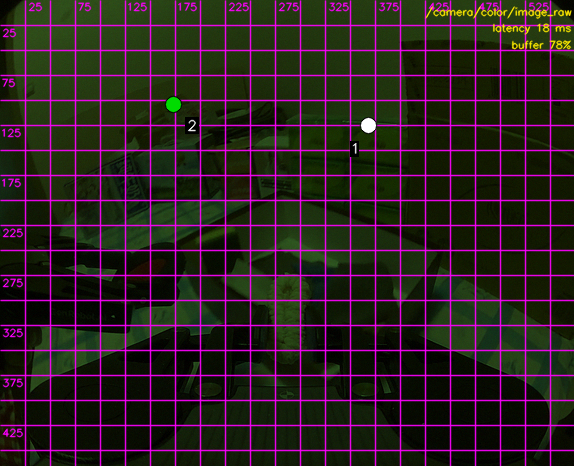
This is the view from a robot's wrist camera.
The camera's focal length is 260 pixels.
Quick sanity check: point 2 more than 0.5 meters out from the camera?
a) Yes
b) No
a)
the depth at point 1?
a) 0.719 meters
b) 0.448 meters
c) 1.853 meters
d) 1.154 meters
b)
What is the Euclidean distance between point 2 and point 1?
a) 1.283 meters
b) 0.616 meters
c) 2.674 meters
a)
